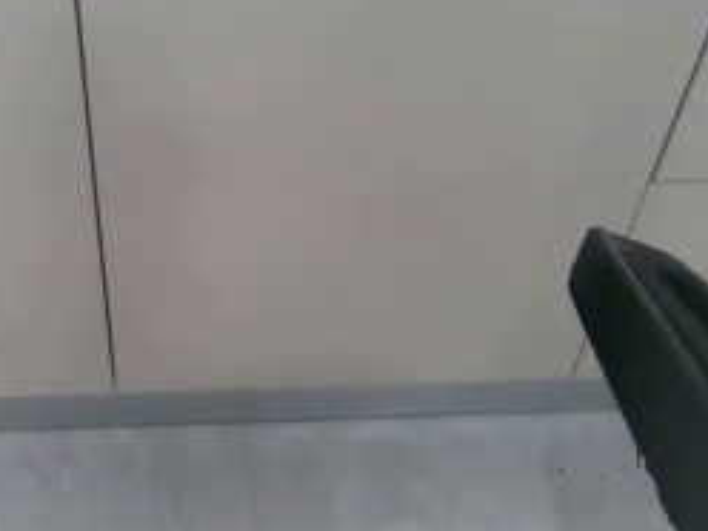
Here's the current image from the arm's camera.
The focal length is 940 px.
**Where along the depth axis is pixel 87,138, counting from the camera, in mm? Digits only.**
621

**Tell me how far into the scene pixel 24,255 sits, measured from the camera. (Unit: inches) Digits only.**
26.7

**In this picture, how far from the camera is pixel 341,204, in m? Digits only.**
0.711

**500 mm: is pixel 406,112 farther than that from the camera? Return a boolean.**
true

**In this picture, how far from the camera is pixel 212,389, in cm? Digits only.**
83.8

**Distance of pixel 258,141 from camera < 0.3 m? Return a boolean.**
false

